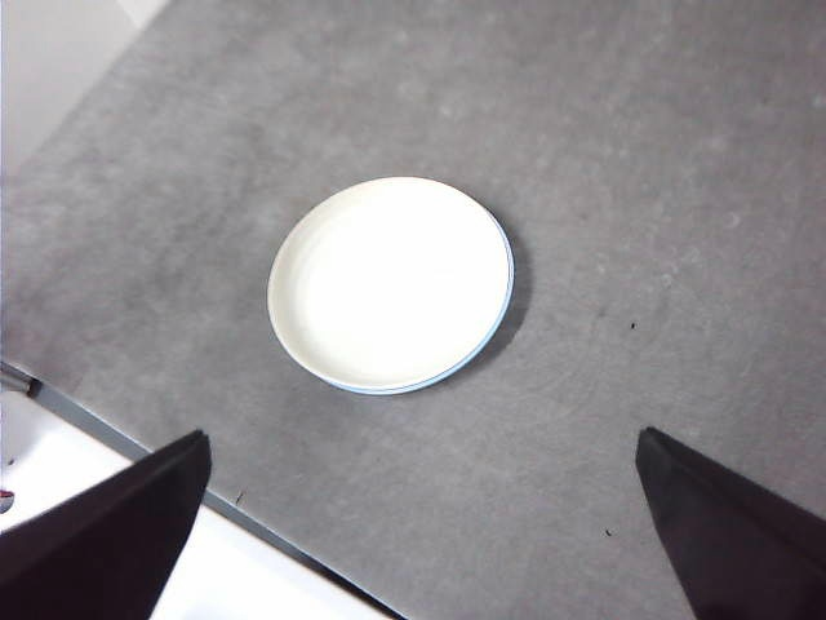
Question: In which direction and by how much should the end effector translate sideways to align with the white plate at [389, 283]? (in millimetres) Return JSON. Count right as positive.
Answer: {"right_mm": -30}

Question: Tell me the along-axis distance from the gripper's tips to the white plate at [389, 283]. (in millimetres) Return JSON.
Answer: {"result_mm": 370}

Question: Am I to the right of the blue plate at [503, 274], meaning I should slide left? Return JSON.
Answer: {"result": false}

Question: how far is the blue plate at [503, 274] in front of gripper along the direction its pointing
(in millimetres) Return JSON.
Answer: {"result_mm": 339}

